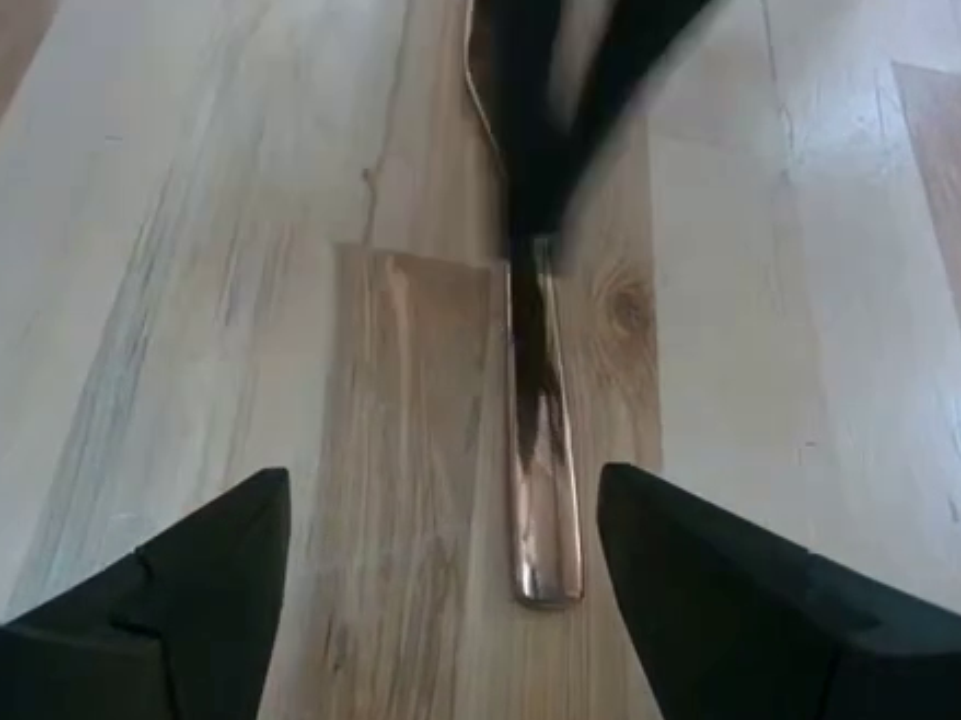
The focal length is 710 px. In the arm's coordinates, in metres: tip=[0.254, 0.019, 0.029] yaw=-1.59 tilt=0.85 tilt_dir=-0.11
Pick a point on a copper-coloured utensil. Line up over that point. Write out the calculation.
Copper-coloured utensil: at (535, 423)
Where the gripper would land: (417, 571)
Offset right in the picture: about 0.029 m
Offset up in the picture: about 0.035 m
Picture right, in the arm's axes = (cos(yaw), sin(yaw)) = (cos(-1.59), sin(-1.59)) = (-0.019, -1.000)
Picture up, in the arm's axes = (-sin(yaw), cos(yaw)) = (1.000, -0.019)
Move = offset right * picture right + offset up * picture up = 0.029 * (-0.019, -1.000) + 0.035 * (1.000, -0.019) = (0.034, -0.030) m
New position = tip + move = (0.254, 0.019) + (0.034, -0.030) = (0.288, -0.011) m
Length of the move = sqrt(0.034^2 + (-0.030)^2) = 0.045 m
Already lined up (within 0.02 m)? 0.045 >= 0.02, so no
